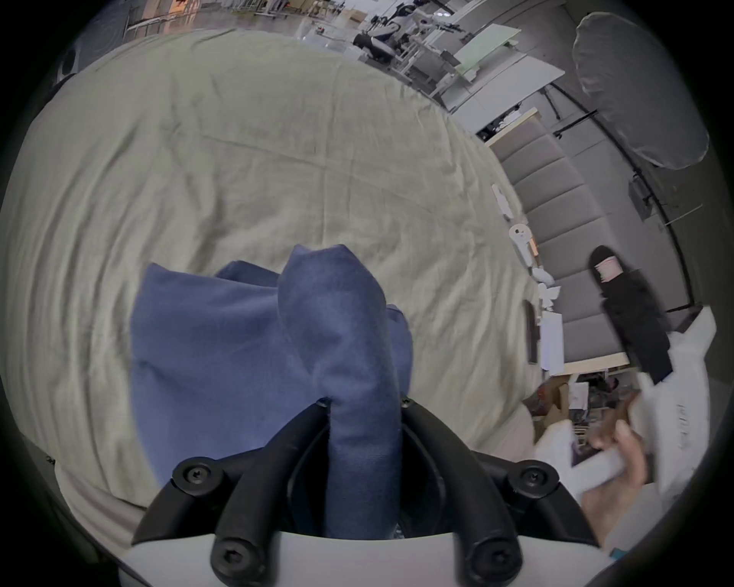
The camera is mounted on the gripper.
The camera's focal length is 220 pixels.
Prompt: What's the camera depth reading for the surface at (411, 415)?
Response: Approximately 81 mm.

Prompt: the surface at (547, 338) or the surface at (516, 374) nearer to camera
Response: The surface at (516, 374).

Prompt: What depth does the camera see the surface at (517, 381) at?
Response: Approximately 356 mm.

Prompt: distance from the surface at (461, 379) to the surface at (547, 338)?
Response: Approximately 485 mm.

Prompt: Looking at this photo, what's the depth of the surface at (433, 192)?
Response: Approximately 359 mm.

Prompt: At what distance from the camera does the surface at (461, 379) appear?
Response: Approximately 266 mm.

Prompt: What is the depth value of the surface at (548, 213)?
Response: Approximately 644 mm.

